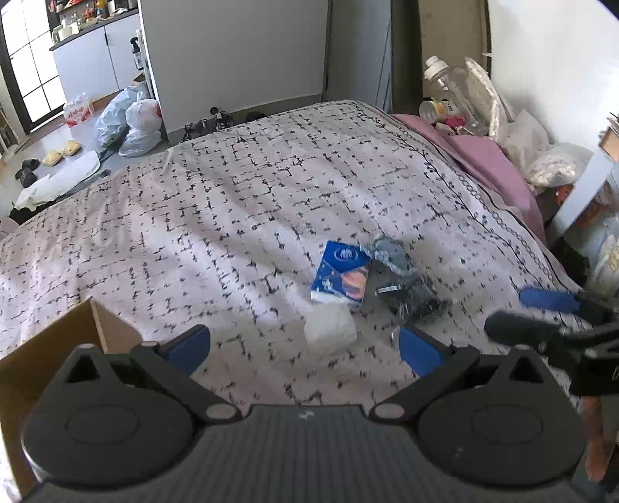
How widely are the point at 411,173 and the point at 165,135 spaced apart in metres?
1.335

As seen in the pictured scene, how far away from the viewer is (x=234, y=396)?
0.754ft

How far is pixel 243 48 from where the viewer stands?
1.094 metres

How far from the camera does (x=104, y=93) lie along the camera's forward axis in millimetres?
1645

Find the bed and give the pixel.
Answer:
(217, 217)

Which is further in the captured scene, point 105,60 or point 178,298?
point 105,60

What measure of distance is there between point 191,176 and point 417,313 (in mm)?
373

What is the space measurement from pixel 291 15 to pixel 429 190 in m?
1.298

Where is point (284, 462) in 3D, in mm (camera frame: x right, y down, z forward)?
(-4, 38, 45)

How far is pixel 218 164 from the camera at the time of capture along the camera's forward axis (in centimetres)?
44.2

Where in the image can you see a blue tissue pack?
(341, 277)

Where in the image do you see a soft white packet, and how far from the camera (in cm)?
(330, 329), 24.6 cm

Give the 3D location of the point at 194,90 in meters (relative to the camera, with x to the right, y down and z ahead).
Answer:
(-0.538, -0.818, 1.152)

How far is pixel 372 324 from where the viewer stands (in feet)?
0.896

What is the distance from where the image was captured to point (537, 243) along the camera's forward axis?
0.329m

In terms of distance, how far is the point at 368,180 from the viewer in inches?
15.98

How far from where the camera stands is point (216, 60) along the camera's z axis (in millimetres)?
1080

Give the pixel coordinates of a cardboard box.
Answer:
(58,348)

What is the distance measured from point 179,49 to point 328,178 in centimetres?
114.9

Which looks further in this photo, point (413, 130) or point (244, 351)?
point (413, 130)

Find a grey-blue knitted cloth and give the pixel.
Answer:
(391,254)

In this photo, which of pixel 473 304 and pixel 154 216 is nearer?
pixel 473 304
